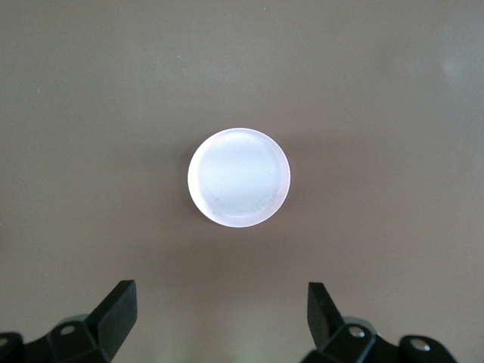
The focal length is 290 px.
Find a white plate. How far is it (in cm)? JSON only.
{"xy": [239, 174], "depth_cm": 54.1}
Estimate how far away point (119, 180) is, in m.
0.531
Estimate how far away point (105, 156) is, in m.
0.518
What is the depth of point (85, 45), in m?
0.470
